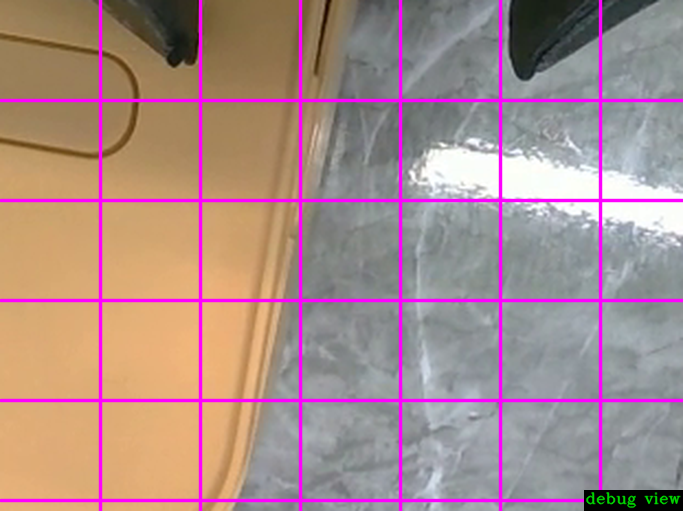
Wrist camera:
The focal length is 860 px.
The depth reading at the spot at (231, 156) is 152 mm.
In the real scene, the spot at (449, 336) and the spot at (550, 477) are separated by 40 mm, point to point.
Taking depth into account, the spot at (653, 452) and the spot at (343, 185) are 95 mm apart.
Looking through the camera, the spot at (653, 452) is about 206 mm away.
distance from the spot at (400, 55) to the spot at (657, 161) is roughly 63 mm
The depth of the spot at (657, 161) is 196 mm.
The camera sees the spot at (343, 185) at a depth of 202 mm.
